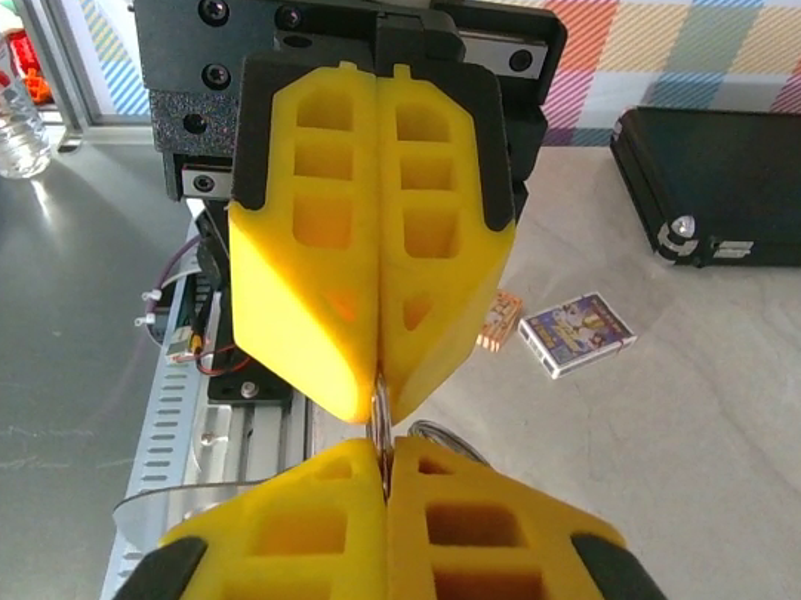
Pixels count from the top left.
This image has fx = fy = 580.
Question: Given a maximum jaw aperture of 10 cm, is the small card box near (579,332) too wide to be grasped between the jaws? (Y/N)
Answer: N

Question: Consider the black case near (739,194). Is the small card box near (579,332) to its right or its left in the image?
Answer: Left

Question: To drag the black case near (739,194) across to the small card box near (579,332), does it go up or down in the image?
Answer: Down

